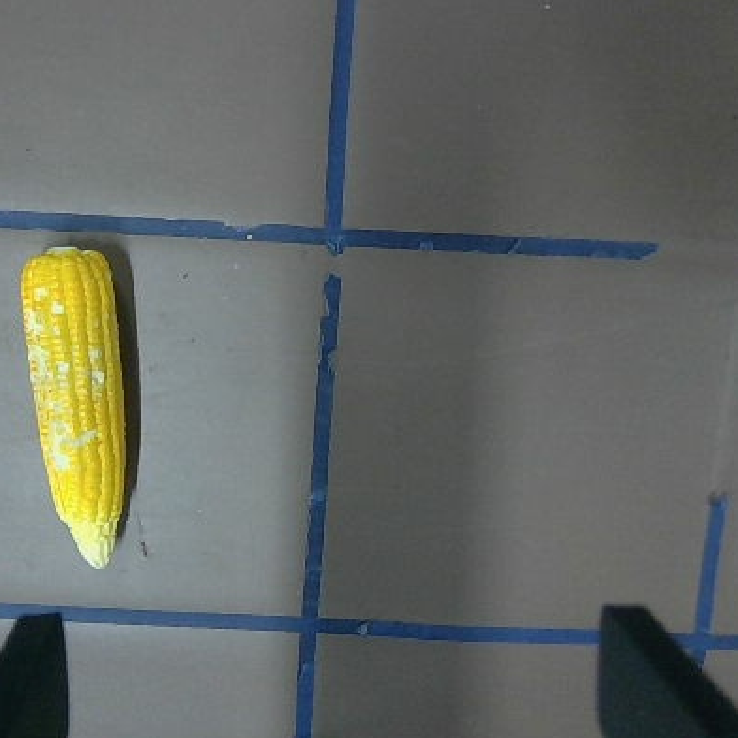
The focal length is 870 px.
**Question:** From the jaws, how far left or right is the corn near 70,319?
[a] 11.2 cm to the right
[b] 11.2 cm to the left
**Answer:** b

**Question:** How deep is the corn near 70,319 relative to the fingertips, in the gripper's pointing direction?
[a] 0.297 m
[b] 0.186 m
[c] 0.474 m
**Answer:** a

